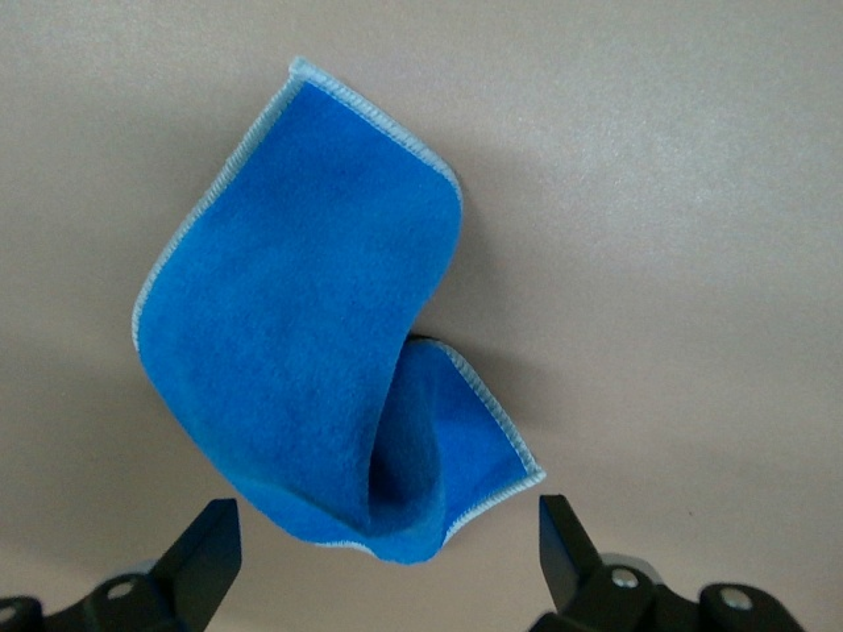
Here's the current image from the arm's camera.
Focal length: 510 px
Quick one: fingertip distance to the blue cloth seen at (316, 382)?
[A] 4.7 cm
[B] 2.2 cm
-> A
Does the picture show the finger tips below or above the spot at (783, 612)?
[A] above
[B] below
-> A
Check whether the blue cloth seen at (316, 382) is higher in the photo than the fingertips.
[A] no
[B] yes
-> B
